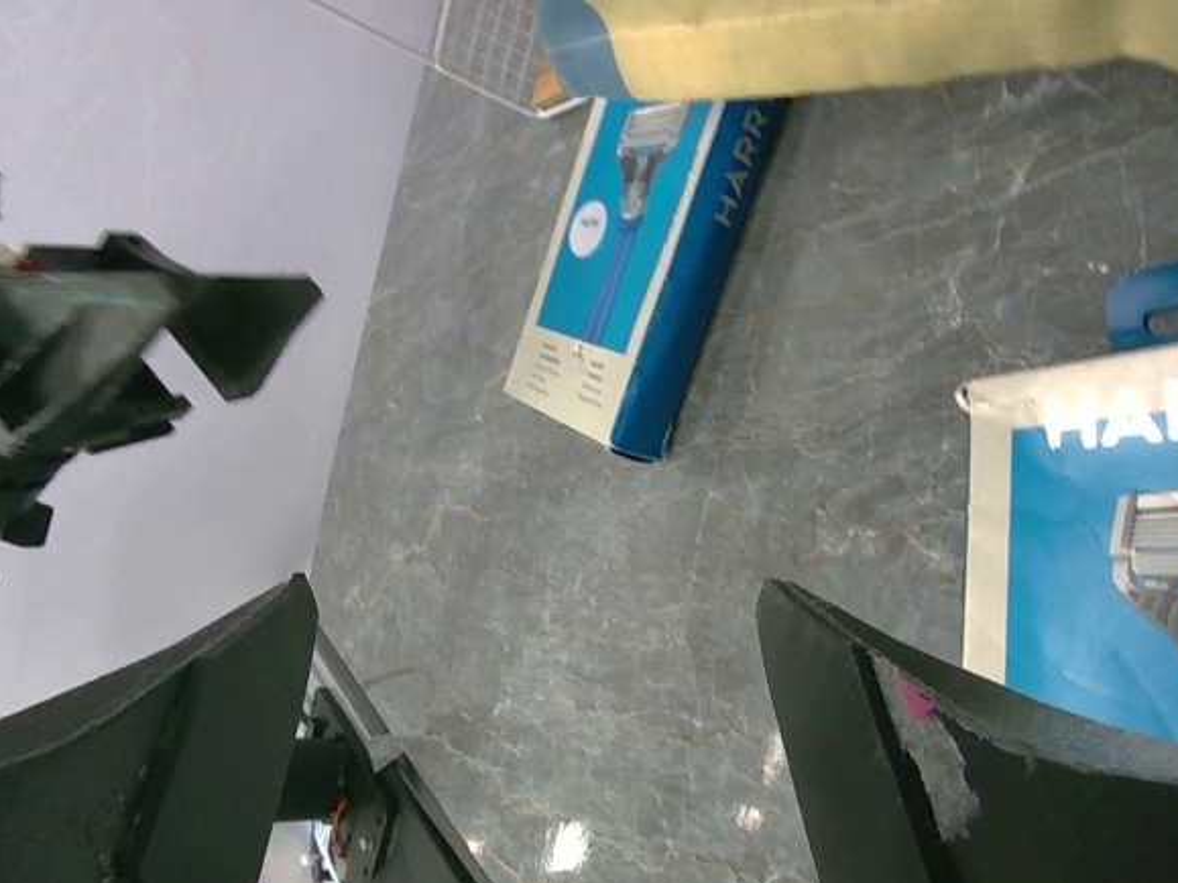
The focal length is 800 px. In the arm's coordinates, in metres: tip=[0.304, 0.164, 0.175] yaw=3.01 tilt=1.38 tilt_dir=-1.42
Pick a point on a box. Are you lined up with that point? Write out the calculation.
Box: at (668, 171)
Going straight down, the gripper lands at: (985, 666)
Error right in the image ≈ -0.076 m
Error up in the image ≈ 0.226 m
Image right, in the arm's axes = (cos(yaw), sin(yaw)) = (cos(3.01), sin(3.01)) = (-0.991, 0.131)
Image up, in the arm's axes = (-sin(yaw), cos(yaw)) = (-0.131, -0.991)
Move = error right * image right + error up * image up = -0.076 * (-0.991, 0.131) + 0.226 * (-0.131, -0.991) = (0.046, -0.234) m
Goal = tip + move = (0.304, 0.164) + (0.046, -0.234) = (0.350, -0.070) m
Distance to move = sqrt(0.046^2 + (-0.234)^2) = 0.238 m
Lined up (within 0.02 m)? 0.238 >= 0.02, so no
